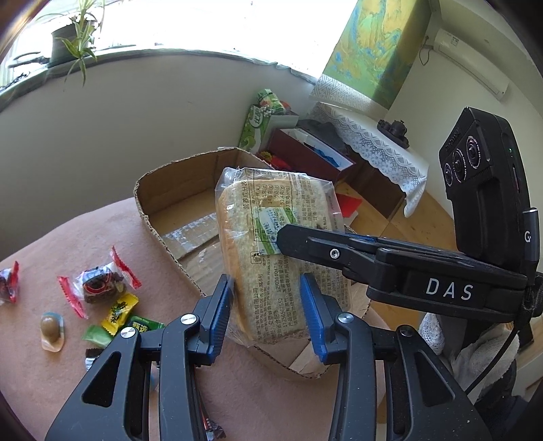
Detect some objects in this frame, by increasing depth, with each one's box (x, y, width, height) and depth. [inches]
1. yellow candy packet: [101, 293, 37, 43], 5.7 in
2. green candy packet: [126, 315, 39, 17], 6.0 in
3. cardboard box: [134, 148, 187, 232], 10.3 in
4. green candy packet: [257, 89, 28, 26], 27.3 in
5. cardboard box: [266, 128, 89, 56], 29.1 in
6. cardboard box: [238, 105, 61, 48], 29.7 in
7. white lace tablecloth: [307, 102, 122, 115], 30.9 in

